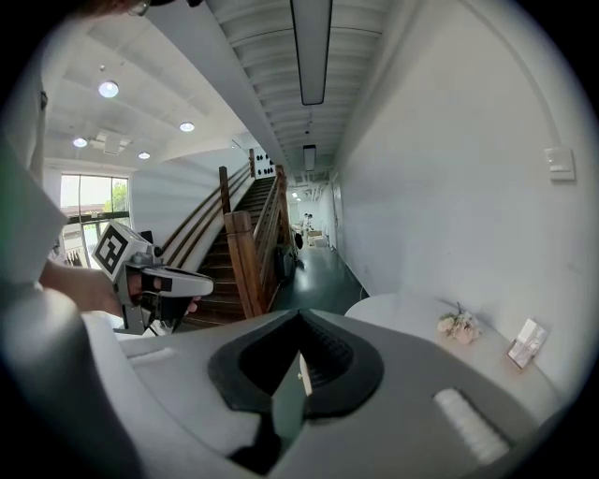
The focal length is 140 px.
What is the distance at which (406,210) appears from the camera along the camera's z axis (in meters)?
0.89

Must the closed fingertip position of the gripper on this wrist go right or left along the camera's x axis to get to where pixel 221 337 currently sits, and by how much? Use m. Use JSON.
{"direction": "left", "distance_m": 0.033}

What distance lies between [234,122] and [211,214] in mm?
4569

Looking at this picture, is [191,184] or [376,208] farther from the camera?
[191,184]

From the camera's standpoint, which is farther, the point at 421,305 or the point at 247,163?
the point at 247,163

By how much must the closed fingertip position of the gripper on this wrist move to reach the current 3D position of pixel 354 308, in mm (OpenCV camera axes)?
(284, 284, 536)

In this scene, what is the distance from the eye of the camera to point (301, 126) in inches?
73.59

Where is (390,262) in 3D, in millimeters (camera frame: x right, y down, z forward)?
(872, 202, 1198)

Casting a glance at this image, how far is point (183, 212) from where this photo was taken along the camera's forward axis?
1954 millimetres

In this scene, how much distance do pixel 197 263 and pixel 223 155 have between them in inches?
114.86

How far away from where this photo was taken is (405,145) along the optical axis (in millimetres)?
736

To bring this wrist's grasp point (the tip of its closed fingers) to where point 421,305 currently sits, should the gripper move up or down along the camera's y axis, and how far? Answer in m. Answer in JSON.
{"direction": "down", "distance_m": 0.264}

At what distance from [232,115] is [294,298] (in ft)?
20.95

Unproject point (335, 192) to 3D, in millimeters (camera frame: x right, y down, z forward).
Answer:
(992, -1332, 3654)

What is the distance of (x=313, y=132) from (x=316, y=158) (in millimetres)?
1285

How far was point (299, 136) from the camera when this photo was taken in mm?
2155

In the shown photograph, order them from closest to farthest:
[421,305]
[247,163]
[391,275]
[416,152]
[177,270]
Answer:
1. [177,270]
2. [421,305]
3. [416,152]
4. [391,275]
5. [247,163]

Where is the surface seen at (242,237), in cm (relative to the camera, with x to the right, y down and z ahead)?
(-42.1, -3.0, 101.7)

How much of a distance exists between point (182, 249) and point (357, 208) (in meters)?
2.81

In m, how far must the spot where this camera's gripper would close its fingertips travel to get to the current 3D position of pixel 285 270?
2.48

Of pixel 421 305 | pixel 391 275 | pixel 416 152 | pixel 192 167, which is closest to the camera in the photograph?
pixel 421 305

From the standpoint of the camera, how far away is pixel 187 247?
1973mm

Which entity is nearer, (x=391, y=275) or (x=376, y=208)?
(x=391, y=275)

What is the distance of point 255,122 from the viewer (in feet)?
4.62

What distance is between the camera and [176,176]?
175.3cm

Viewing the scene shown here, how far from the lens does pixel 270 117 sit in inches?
61.14

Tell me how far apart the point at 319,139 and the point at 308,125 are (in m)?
0.55
